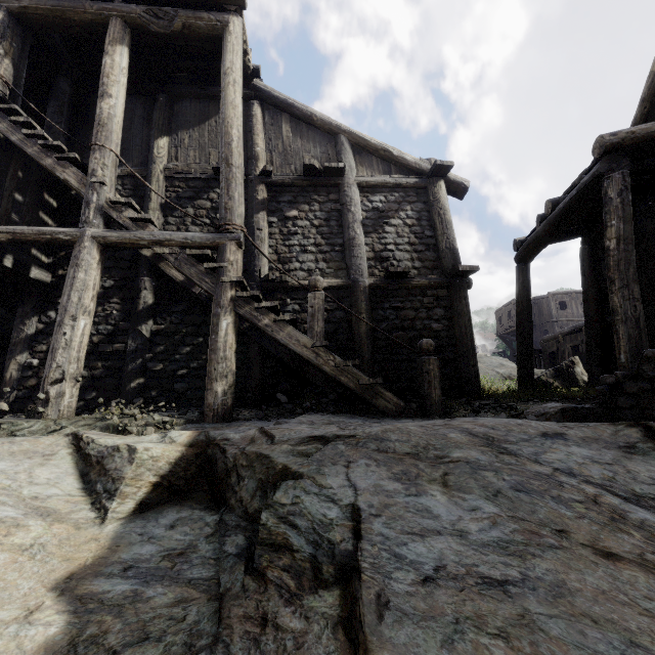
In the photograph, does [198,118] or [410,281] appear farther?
[198,118]

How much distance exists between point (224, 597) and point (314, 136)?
978 cm

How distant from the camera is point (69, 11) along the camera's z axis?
650 centimetres

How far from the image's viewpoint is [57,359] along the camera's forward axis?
4.89m

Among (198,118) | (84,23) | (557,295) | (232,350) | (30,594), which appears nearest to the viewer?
(30,594)

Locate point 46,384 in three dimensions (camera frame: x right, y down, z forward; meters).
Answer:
(-4.13, 0.83, 4.81)

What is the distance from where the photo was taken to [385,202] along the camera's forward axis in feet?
28.4

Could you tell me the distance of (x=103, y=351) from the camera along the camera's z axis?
711 centimetres

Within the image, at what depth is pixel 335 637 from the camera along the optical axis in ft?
6.42

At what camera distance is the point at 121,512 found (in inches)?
115

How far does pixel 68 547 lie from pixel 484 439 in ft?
11.7

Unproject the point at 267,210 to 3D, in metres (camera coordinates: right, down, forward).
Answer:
(-1.53, -2.99, 8.34)

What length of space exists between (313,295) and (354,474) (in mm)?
3316

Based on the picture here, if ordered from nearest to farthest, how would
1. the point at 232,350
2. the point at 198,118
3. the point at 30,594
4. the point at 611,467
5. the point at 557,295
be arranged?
the point at 30,594 < the point at 611,467 < the point at 232,350 < the point at 198,118 < the point at 557,295

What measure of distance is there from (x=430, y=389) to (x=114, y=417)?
462 cm

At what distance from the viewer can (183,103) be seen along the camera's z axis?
28.9 feet

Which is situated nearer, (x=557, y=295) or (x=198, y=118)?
(x=198, y=118)

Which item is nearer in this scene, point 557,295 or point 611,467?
point 611,467

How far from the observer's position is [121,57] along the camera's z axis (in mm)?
6430

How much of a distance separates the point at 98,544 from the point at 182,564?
2.18 feet

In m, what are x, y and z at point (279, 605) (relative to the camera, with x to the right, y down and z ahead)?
(-0.33, 1.95, 2.29)

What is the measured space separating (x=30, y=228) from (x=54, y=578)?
18.0ft

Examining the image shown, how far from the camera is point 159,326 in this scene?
7328 mm
